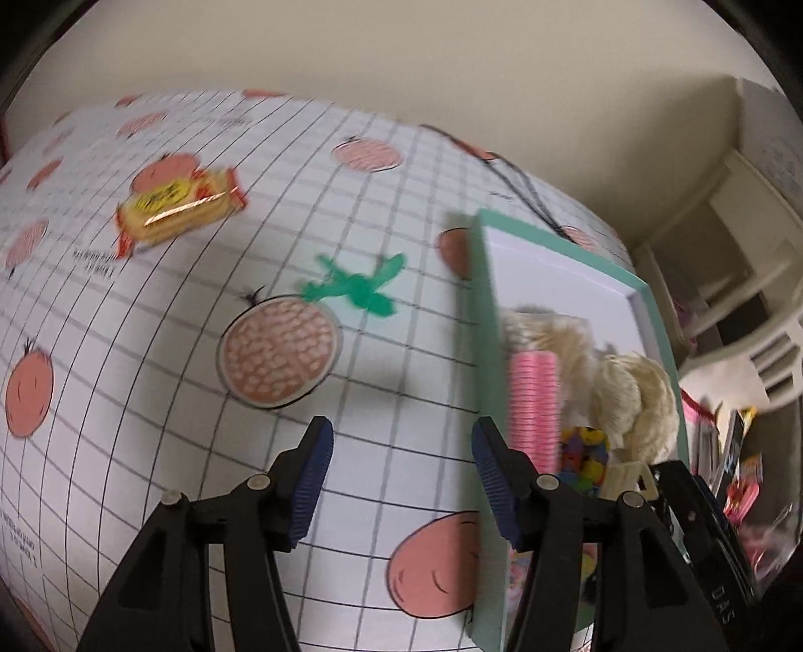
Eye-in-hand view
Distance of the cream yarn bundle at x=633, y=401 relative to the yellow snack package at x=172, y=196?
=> 33.9 centimeters
